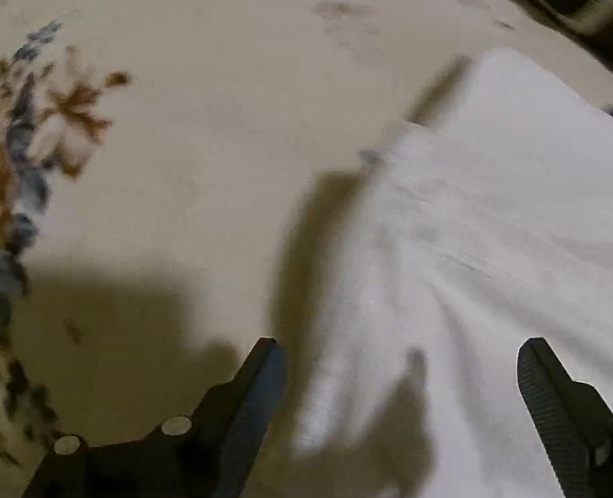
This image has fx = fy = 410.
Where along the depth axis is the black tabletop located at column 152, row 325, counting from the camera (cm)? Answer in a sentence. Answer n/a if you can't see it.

n/a

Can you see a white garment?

Yes.

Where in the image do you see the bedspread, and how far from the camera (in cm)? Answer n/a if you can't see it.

column 143, row 195, 16.9 cm

